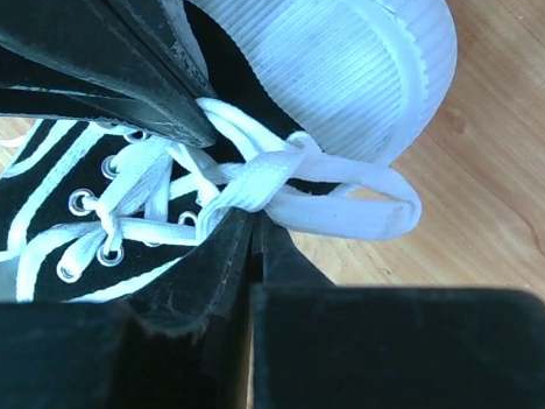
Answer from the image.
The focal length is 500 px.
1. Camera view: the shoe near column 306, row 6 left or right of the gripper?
right
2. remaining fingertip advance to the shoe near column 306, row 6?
1.2 inches
